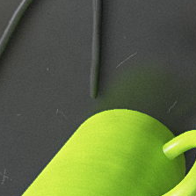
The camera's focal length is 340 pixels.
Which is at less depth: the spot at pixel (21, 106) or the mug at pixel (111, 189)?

the mug at pixel (111, 189)

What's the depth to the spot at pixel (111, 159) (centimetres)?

17.7 cm

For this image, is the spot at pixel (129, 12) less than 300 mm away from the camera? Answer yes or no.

yes

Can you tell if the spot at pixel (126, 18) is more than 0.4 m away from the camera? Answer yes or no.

no

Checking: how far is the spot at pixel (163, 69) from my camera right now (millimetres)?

211 mm

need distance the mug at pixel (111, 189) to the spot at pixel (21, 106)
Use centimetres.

12.0 cm

